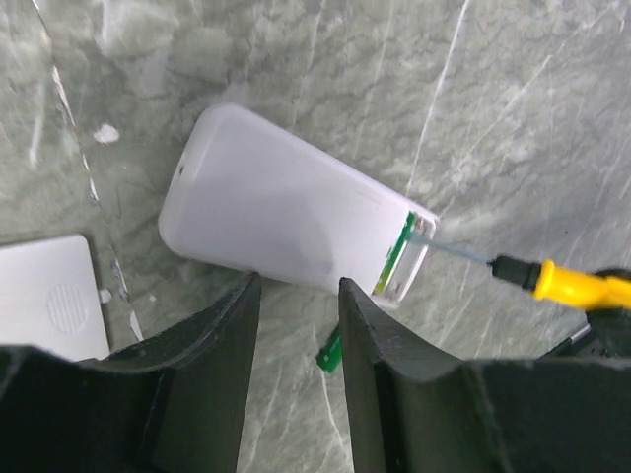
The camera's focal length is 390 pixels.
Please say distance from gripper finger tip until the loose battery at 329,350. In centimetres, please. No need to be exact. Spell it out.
Seven centimetres.
